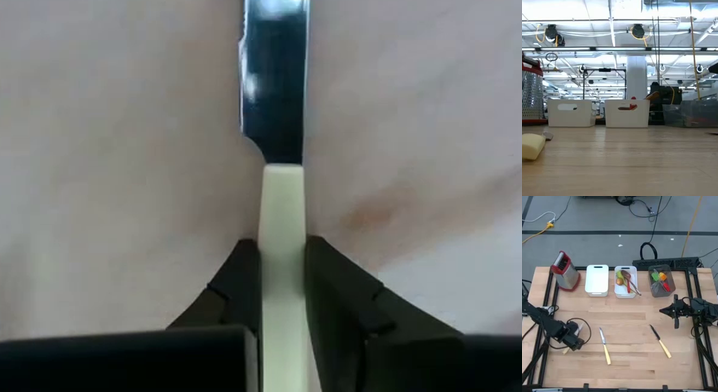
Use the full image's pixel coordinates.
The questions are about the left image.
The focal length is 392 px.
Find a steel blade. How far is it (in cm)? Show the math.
Location: (273, 72)
Endpoints: (240, 61), (305, 63)
Apparent size = √((305 − 240)² + (63 − 61)²) = 65 px
Real size ≈ 1.6 cm
Depth = focal length × real size ÷ apparent size = 392 × 1.6 ÷ 65 = 9.6 cm
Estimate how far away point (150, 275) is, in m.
0.120
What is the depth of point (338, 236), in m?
0.119
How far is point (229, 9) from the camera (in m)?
0.096
